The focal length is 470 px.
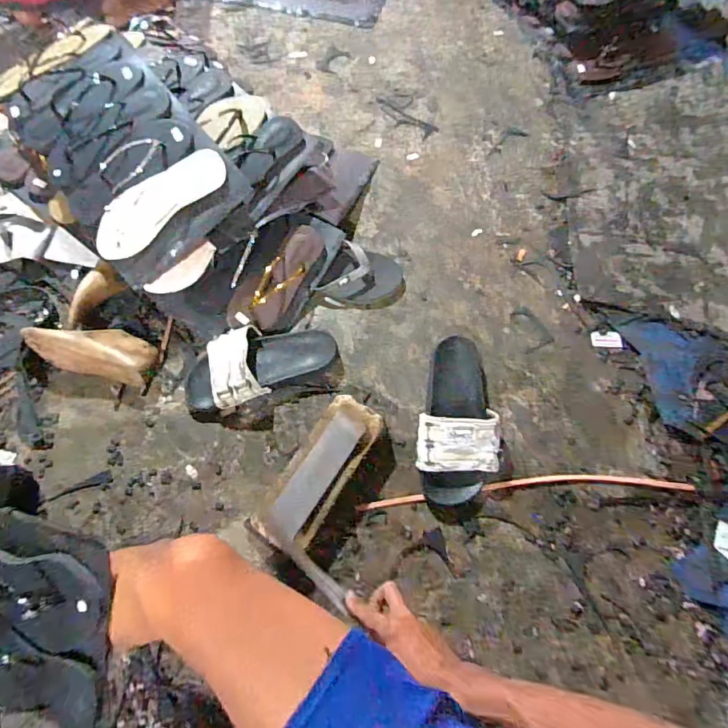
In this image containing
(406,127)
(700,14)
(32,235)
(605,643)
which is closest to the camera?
(605,643)

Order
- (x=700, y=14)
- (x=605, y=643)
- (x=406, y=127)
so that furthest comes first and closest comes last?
(x=700, y=14)
(x=406, y=127)
(x=605, y=643)

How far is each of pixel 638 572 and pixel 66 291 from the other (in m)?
1.02

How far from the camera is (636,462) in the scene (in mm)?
779

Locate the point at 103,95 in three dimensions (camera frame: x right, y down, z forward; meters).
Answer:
(-0.468, -0.482, 0.748)

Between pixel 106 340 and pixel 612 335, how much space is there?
2.790 feet

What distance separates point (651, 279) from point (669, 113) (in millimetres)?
459

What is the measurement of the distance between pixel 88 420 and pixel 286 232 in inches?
18.27

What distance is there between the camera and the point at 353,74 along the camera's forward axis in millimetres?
1086

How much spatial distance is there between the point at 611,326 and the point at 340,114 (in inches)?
28.21

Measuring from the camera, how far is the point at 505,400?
31.50 inches

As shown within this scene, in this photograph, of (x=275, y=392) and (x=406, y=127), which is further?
(x=406, y=127)

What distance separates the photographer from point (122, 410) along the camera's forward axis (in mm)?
763

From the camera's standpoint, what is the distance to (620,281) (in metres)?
0.89

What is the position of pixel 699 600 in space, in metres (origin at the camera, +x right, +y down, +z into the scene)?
(0.427, 0.300, 0.718)

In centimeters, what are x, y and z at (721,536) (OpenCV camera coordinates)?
(47.5, 22.6, 74.0)

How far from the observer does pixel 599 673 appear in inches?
26.87

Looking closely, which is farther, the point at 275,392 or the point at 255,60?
the point at 255,60

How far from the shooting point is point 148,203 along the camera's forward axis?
0.73 m

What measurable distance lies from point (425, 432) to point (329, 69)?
91.9 centimetres

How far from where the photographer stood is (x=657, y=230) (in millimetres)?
943

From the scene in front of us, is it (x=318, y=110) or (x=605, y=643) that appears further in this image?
(x=318, y=110)

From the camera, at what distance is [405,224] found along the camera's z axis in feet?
3.04
